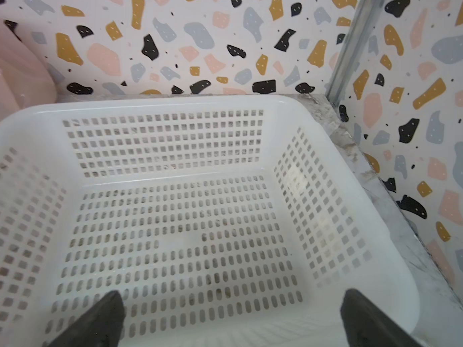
> Is the white basket located at (161, 103) at a distance of less than 41 cm from the tips of the gripper fingers?
(A) Yes
(B) No
A
